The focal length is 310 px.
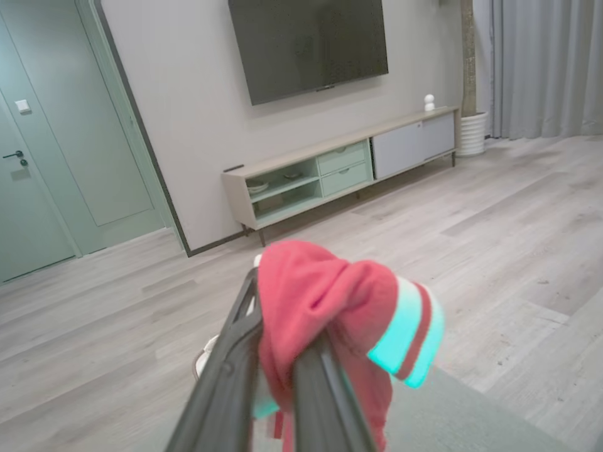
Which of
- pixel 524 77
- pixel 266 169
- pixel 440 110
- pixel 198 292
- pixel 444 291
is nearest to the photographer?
pixel 444 291

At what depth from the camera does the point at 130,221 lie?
2.699 meters

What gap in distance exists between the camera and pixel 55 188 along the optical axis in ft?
7.699

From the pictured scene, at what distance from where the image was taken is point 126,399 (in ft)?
3.307

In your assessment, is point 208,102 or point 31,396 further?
point 208,102

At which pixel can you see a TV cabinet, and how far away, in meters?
[346, 169], 2.278 meters

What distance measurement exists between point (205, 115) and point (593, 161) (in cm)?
267.4

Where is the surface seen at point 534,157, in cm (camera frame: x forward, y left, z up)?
(267.2, -186.5, 54.3)

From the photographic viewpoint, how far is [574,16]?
2.725m

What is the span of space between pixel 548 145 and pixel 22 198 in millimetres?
4398

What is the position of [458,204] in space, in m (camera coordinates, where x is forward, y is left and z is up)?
(2.077, -0.990, 0.129)

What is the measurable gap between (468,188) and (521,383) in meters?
1.727

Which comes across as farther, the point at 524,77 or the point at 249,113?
the point at 524,77

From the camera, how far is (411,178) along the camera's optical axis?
283.7cm

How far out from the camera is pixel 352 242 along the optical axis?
6.212 ft

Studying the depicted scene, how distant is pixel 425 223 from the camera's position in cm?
192.1

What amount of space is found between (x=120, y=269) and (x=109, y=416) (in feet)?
4.839

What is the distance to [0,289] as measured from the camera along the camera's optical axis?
228.9cm

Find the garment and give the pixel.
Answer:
(333,307)
